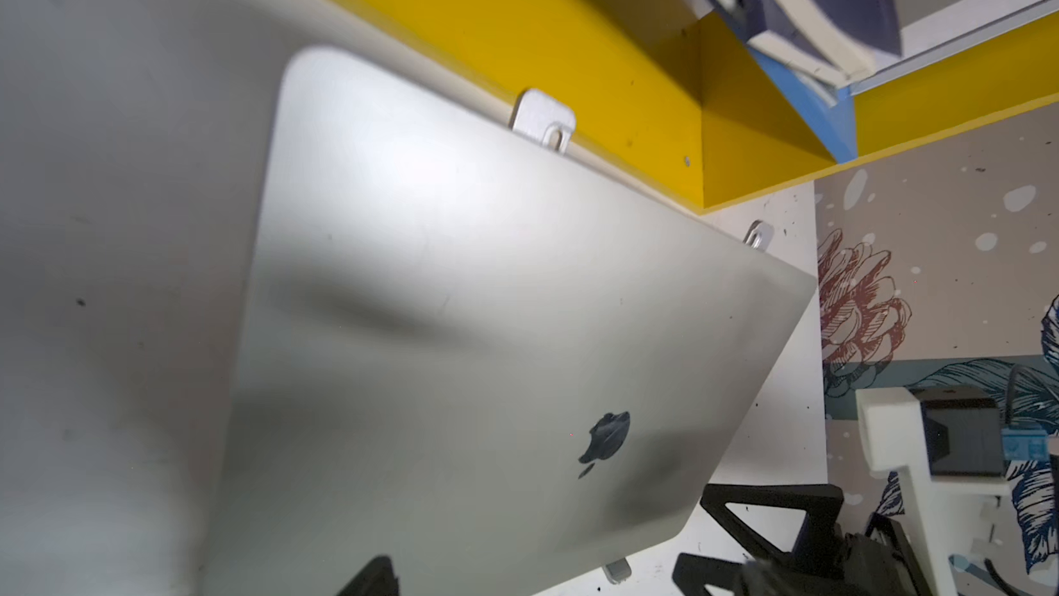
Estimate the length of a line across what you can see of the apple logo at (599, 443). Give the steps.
Actual size ≈ 3.2 cm
Edge pixels: (581, 462), (629, 414)
Size in pixels = sqrt((629 - 581)^2 + (462 - 414)^2) = 68 px
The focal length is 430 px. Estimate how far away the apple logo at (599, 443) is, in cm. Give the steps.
Distance from the camera = focal length * actual size / size in pixels = 430 * 3.2 / 68 = 20.2 cm
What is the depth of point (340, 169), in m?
0.096
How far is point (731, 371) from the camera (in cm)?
26.3
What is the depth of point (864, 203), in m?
0.727
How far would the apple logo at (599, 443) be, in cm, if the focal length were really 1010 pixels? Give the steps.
Distance from the camera = focal length * actual size / size in pixels = 1010 * 3.2 / 68 = 47.5 cm
